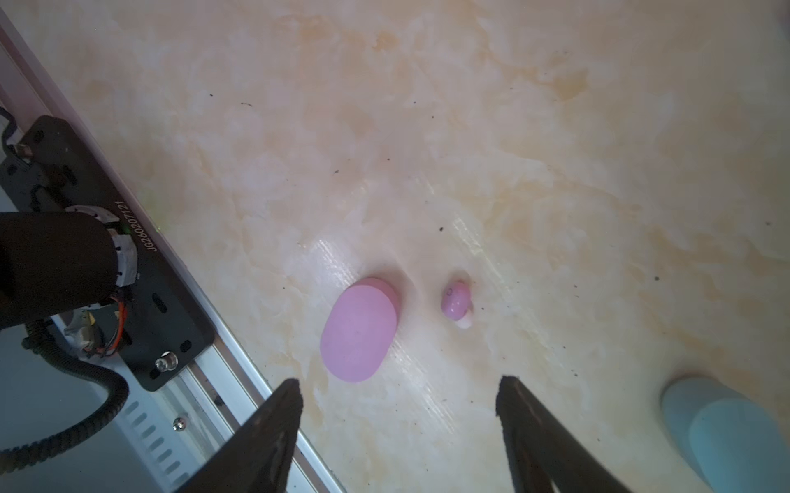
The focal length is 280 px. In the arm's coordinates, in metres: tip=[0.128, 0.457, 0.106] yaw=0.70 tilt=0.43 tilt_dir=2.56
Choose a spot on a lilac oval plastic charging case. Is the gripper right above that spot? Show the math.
Lilac oval plastic charging case: at (359, 331)
Spot straight below the gripper: (416, 311)
Gap right in the picture ≈ -0.032 m
Gap up in the picture ≈ -0.005 m
Picture right, in the arm's axes = (cos(yaw), sin(yaw)) = (cos(0.70), sin(0.70)) = (0.765, 0.644)
Picture up, in the arm's axes = (-sin(yaw), cos(yaw)) = (-0.644, 0.765)
Move = gap right * picture right + gap up * picture up = -0.032 * (0.765, 0.644) + (-0.005) * (-0.644, 0.765) = (-0.021, -0.024) m
Target = tip + move = (0.128, 0.457) + (-0.021, -0.024) = (0.107, 0.433) m
Distance to move = sqrt((-0.021)^2 + (-0.024)^2) = 0.032 m
Lined up (within 0.02 m)? 0.032 >= 0.02, so no
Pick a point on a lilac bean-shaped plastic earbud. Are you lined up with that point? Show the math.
Lilac bean-shaped plastic earbud: at (456, 304)
Spot straight below the gripper: (416, 311)
Gap right in the picture ≈ 0.025 m
Gap up in the picture ≈ 0.010 m
Picture right, in the arm's axes = (cos(yaw), sin(yaw)) = (cos(0.70), sin(0.70)) = (0.765, 0.644)
Picture up, in the arm's axes = (-sin(yaw), cos(yaw)) = (-0.644, 0.765)
Move = gap right * picture right + gap up * picture up = 0.025 * (0.765, 0.644) + 0.010 * (-0.644, 0.765) = (0.013, 0.024) m
Target = tip + move = (0.128, 0.457) + (0.013, 0.024) = (0.141, 0.481) m
Distance to move = sqrt(0.013^2 + 0.024^2) = 0.027 m
Lined up (within 0.02 m)? 0.027 >= 0.02, so no
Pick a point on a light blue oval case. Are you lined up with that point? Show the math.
Light blue oval case: at (722, 430)
Spot straight below the gripper: (416, 311)
Gap right in the picture ≈ 0.161 m
Gap up in the picture ≈ -0.044 m
Picture right, in the arm's axes = (cos(yaw), sin(yaw)) = (cos(0.70), sin(0.70)) = (0.765, 0.644)
Picture up, in the arm's axes = (-sin(yaw), cos(yaw)) = (-0.644, 0.765)
Move = gap right * picture right + gap up * picture up = 0.161 * (0.765, 0.644) + (-0.044) * (-0.644, 0.765) = (0.152, 0.070) m
Target = tip + move = (0.128, 0.457) + (0.152, 0.070) = (0.280, 0.527) m
Distance to move = sqrt(0.152^2 + 0.070^2) = 0.167 m
Lined up (within 0.02 m)? 0.167 >= 0.02, so no
